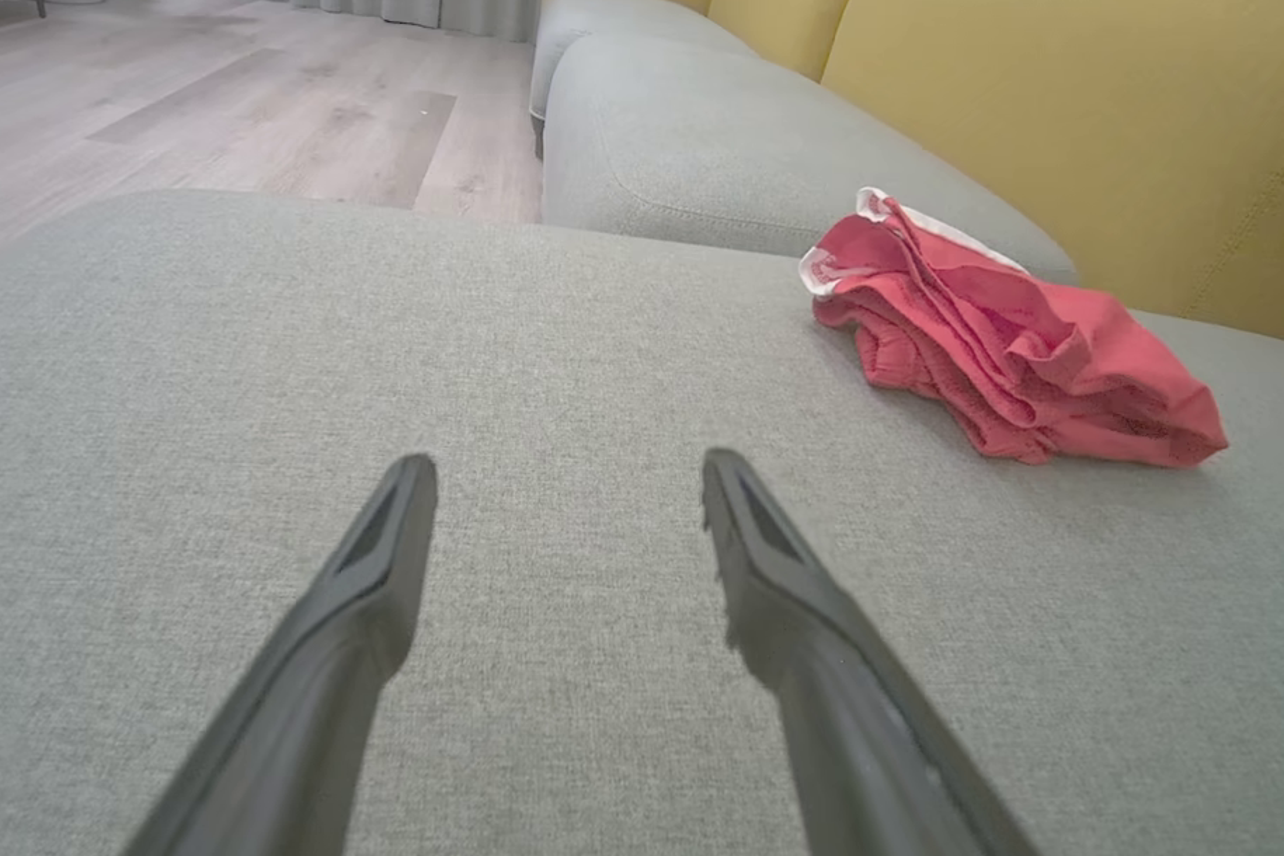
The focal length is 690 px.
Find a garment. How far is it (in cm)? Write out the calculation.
Position in the image: (1023, 350)
Opposite edges: (973, 443), (1046, 282)
Apparent span = √((1046 − 973)² + (443 − 282)²) = 177 px
Real span ≈ 7.5 cm
Depth = focal length × real span / apparent span = 690 × 7.5 / 177 = 29.2 cm
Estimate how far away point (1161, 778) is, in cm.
19.8
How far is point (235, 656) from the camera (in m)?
0.18
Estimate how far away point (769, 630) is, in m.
0.08
